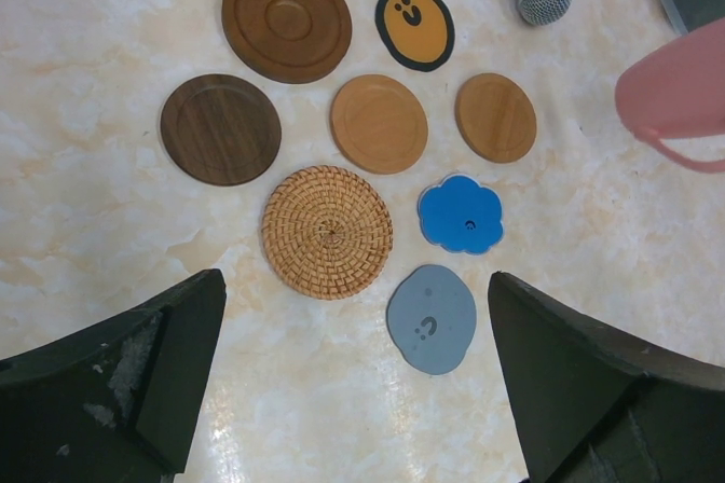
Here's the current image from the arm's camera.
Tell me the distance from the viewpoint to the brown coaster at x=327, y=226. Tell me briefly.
Close to 37.3cm.
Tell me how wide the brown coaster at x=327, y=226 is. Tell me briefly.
About 10.6cm, judging by the image.
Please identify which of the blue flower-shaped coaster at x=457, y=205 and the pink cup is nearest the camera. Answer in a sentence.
The pink cup is closer to the camera.
